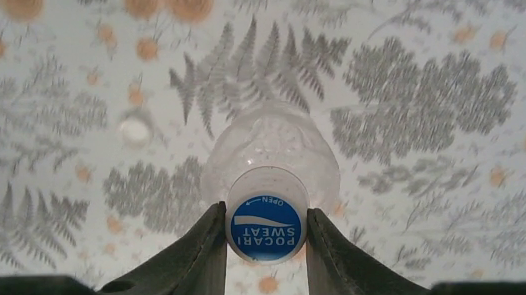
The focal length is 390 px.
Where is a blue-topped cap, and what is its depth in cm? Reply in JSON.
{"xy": [267, 227], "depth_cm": 11.7}
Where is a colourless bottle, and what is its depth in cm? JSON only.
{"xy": [269, 151], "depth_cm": 18.6}
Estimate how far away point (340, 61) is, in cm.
33.1
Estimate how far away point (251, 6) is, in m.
0.324
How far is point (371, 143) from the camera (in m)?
0.349
